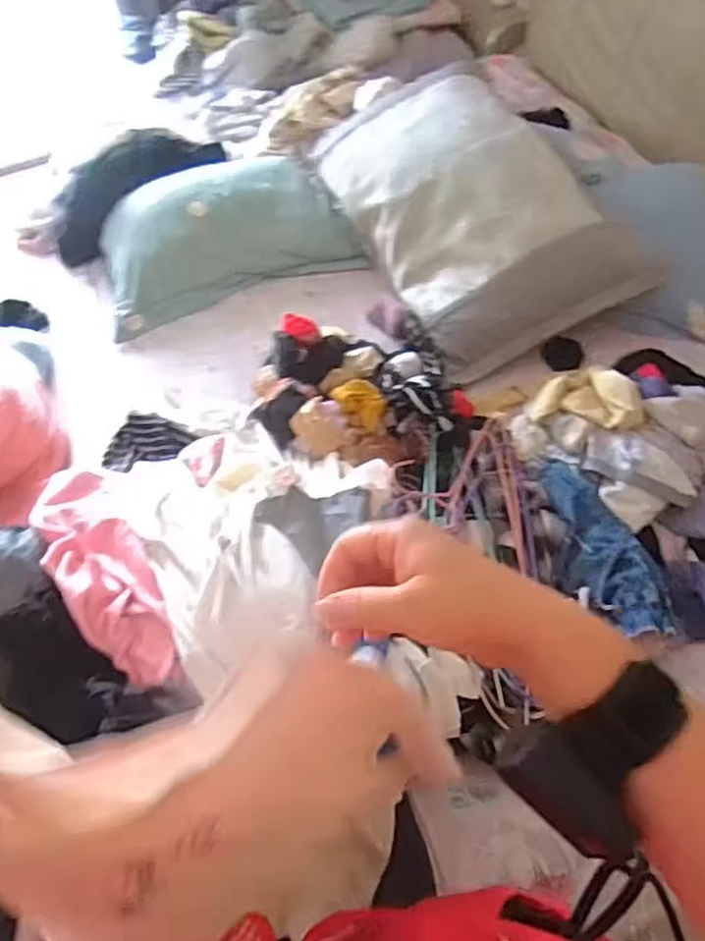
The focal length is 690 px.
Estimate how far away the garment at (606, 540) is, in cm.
102.7
